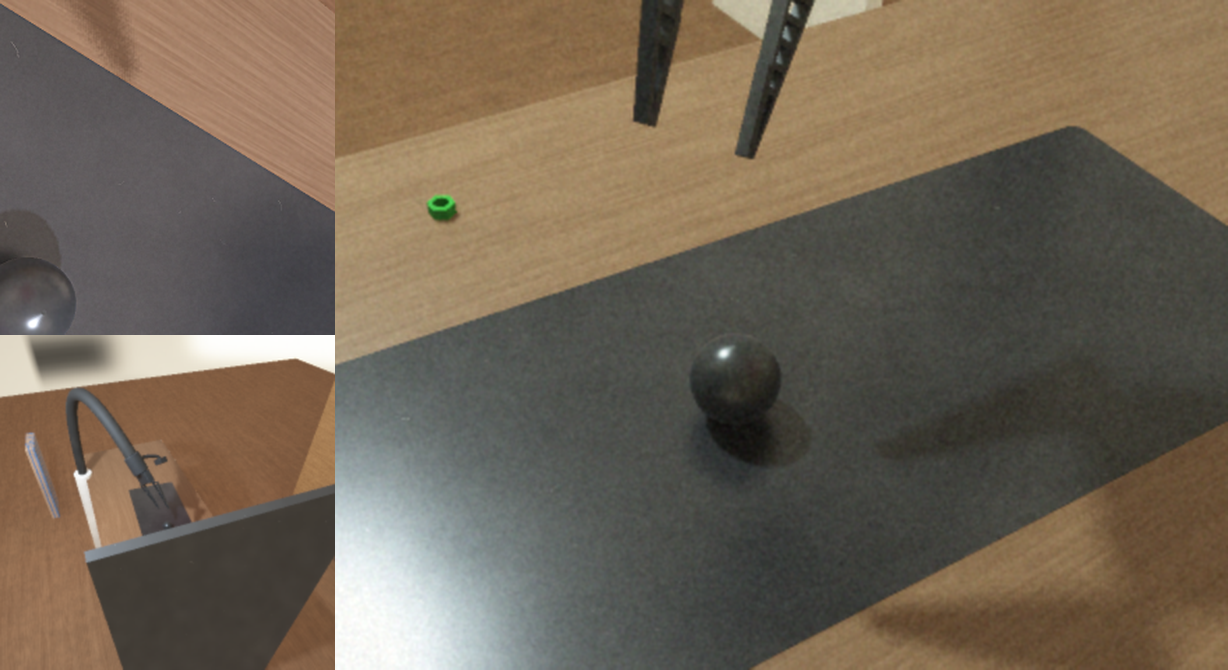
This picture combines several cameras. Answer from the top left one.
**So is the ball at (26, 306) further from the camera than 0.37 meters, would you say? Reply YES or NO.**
NO

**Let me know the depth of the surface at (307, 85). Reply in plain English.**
The surface at (307, 85) sits about 0.369 meters away.

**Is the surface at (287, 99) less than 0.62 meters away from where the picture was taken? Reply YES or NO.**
YES

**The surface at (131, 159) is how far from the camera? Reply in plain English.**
Approximately 0.306 meters.

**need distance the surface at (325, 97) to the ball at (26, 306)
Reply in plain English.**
~0.228 meters

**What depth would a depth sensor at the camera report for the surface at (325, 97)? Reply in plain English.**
Roughly 0.376 meters from the viewpoint.

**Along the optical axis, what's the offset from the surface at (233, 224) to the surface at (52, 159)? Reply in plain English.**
Depth difference is -0.051 meters.

